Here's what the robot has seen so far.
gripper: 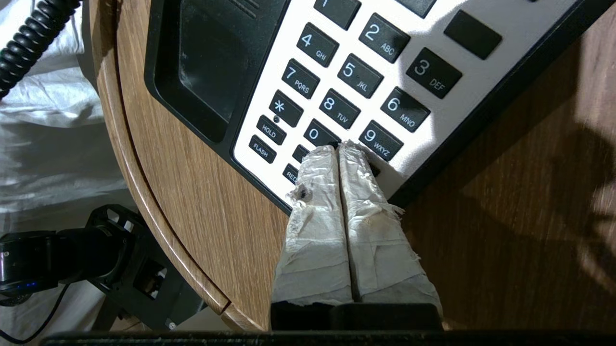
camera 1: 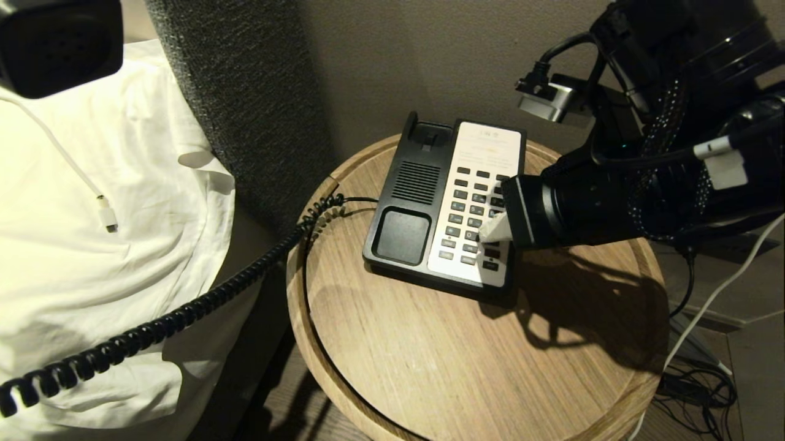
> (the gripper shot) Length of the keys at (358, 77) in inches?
0.6
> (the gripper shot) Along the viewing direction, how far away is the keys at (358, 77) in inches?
4.4
